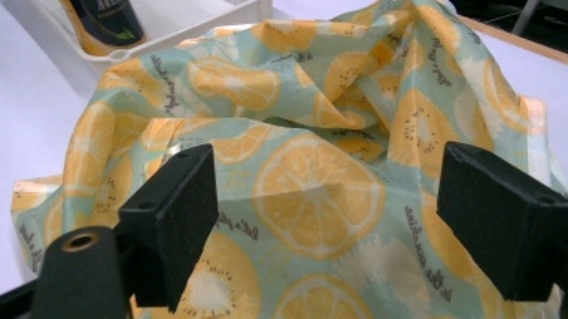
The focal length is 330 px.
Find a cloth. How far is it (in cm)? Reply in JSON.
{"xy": [321, 178], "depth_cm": 12.3}
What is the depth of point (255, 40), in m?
0.207
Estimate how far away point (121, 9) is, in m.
0.275
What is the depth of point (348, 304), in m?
0.115
